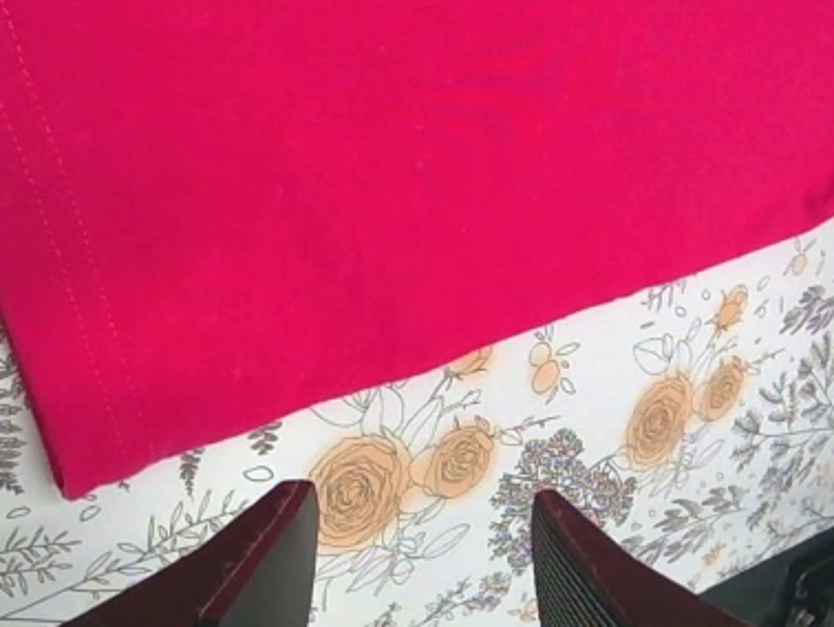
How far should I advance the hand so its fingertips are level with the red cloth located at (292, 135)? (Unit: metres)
0.098 m.
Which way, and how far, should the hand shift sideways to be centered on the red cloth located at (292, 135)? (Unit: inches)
Left 1.2 in.
